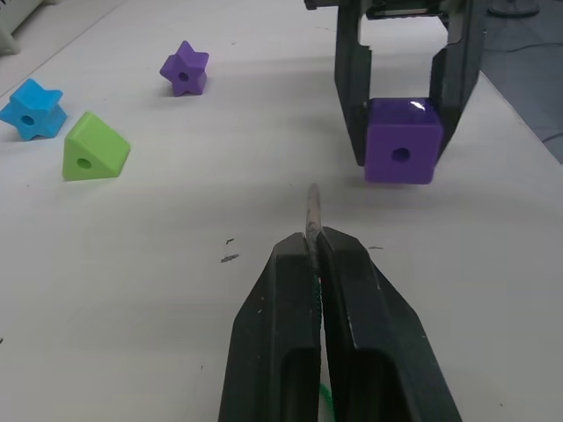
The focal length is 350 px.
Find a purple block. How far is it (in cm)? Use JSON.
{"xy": [405, 131], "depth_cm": 14.1}
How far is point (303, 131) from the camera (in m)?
0.219
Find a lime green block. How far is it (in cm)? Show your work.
Position in the image: (97, 153)
Edge pixels: (72, 180), (112, 130)
Span in pixels = √((112 - 72)² + (180 - 130)²) = 64 px
Physical span ≈ 3.8 cm
Depth = focal length · physical span / span in pixels = 350 · 3.8 / 64 = 20.8 cm
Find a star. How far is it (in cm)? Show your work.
Position in the image: (33, 110)
Edge pixels: (19, 135), (51, 90)
Span in pixels = √((51 - 19)² + (135 - 90)²) = 55 px
Physical span ≈ 3.8 cm
Depth = focal length · physical span / span in pixels = 350 · 3.8 / 55 = 24.2 cm
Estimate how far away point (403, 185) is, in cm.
17.6
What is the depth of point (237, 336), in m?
0.066
